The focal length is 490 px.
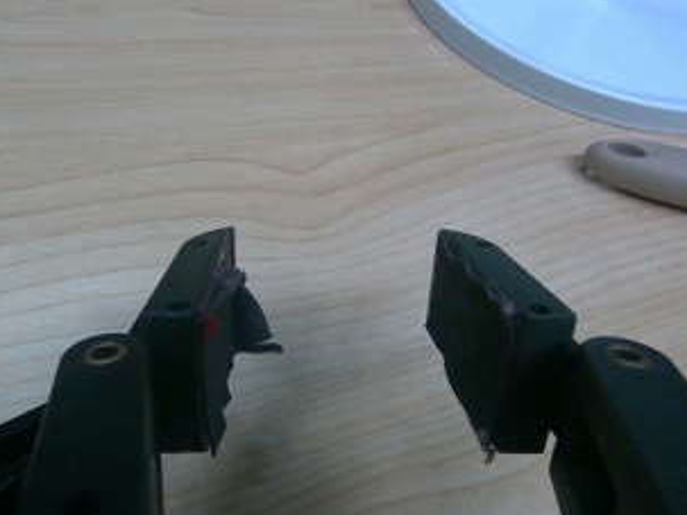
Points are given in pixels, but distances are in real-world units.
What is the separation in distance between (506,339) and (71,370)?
0.06 metres

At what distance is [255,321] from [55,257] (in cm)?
8.1

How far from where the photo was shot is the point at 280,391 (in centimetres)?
13.2

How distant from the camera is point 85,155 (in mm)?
164

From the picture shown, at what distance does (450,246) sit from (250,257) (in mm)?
74

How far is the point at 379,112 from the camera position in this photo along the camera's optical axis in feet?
0.67

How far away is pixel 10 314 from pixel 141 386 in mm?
95

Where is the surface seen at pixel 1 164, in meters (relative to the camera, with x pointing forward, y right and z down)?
(0.155, -0.116, -0.032)

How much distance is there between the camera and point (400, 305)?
15.5cm

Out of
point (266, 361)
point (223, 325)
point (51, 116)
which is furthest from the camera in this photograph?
point (51, 116)

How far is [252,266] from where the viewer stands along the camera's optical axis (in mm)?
152

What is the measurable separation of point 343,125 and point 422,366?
0.10m

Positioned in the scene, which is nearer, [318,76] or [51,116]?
[51,116]

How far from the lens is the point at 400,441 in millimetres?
131

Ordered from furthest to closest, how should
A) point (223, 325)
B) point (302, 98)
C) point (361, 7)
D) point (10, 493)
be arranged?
point (361, 7) > point (302, 98) > point (223, 325) > point (10, 493)

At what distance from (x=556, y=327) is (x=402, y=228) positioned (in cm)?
10.0

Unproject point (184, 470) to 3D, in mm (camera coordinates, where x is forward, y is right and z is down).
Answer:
(116, -39, 52)

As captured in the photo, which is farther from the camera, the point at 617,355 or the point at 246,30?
the point at 246,30

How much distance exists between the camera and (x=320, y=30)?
232 millimetres

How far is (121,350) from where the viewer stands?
0.07m

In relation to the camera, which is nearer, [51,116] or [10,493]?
[10,493]

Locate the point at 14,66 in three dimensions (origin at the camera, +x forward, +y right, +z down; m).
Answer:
(0.182, -0.131, -0.076)

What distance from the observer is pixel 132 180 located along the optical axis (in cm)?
16.2
